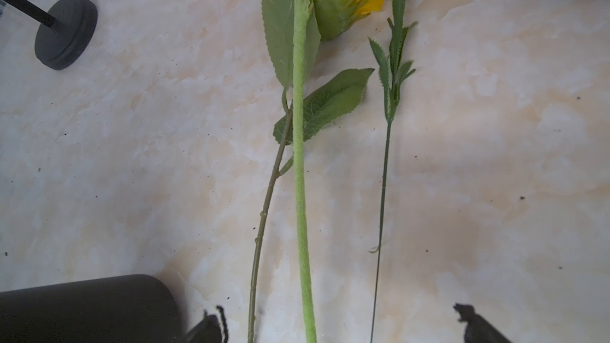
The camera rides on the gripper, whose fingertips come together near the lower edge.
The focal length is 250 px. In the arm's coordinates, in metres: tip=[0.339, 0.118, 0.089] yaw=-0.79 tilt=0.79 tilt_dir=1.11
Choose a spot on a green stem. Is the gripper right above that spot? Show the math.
Green stem: at (302, 0)
Spot straight below the gripper: (378, 305)
Offset right in the picture ~ -0.034 m
Offset up in the picture ~ 0.183 m
Picture right, in the arm's axes = (cos(yaw), sin(yaw)) = (cos(-0.79), sin(-0.79)) = (0.704, -0.710)
Picture up, in the arm's axes = (-sin(yaw), cos(yaw)) = (0.710, 0.704)
Move = offset right * picture right + offset up * picture up = -0.034 * (0.704, -0.710) + 0.183 * (0.710, 0.704) = (0.106, 0.153) m
Goal = tip + move = (0.339, 0.118) + (0.106, 0.153) = (0.445, 0.271) m
Distance to move = sqrt(0.106**2 + 0.153**2) = 0.186 m
Lined up (within 0.02 m)? 0.186 >= 0.02, so no
